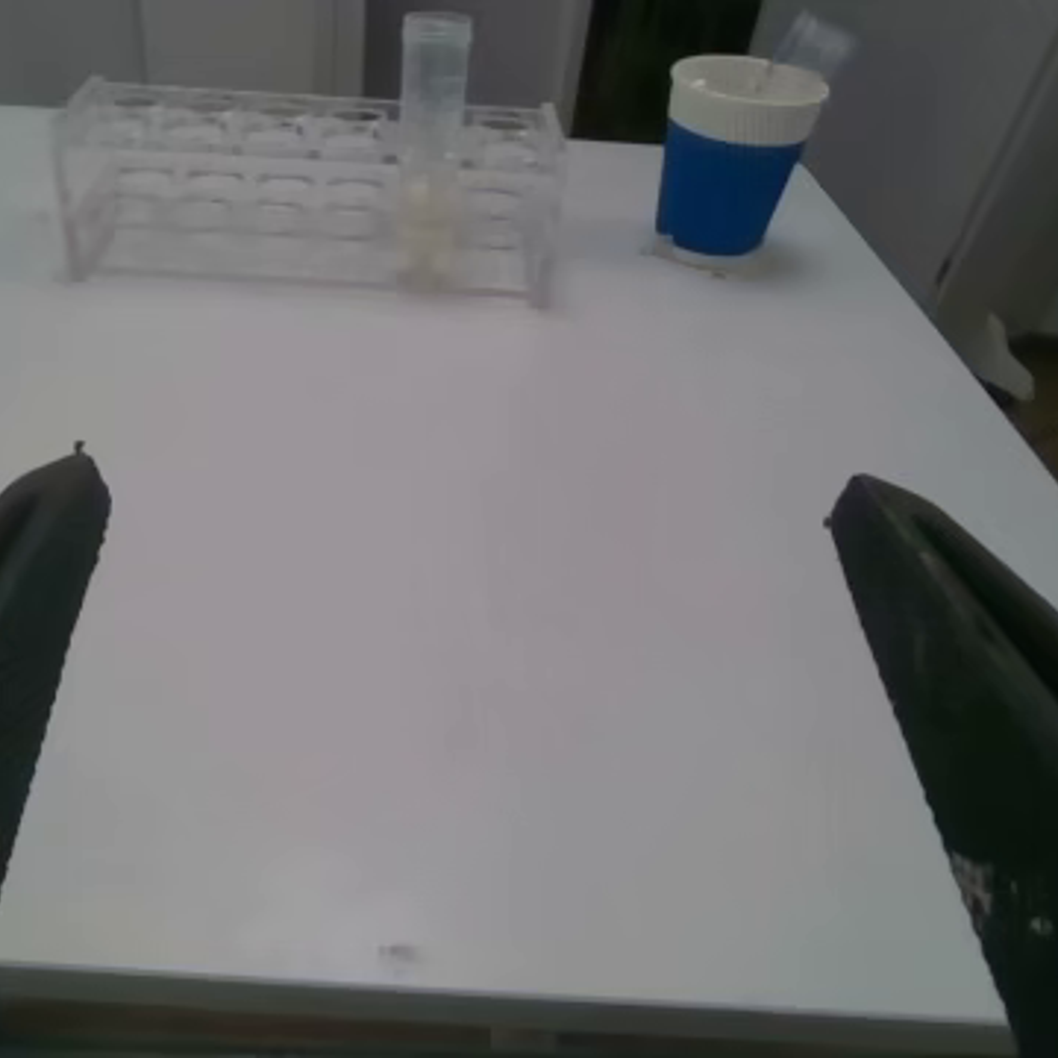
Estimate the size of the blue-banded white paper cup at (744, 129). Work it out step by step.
Physical size ≈ 10.4 cm
Edges: (731, 260), (752, 56)
Apparent size = √((752 − 731)² + (260 − 56)²) = 205 px
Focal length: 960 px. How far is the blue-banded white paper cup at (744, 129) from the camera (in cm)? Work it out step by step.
Distance = focal length × physical size ÷ apparent size = 960 × 10.4 ÷ 205 = 48.7 cm
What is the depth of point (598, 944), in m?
0.230
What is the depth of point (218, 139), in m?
0.466
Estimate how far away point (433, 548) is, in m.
0.336
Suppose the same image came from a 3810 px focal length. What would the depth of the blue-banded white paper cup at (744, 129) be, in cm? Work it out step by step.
Distance = focal length × physical size ÷ apparent size = 3810 × 10.4 ÷ 205 = 193.3 cm
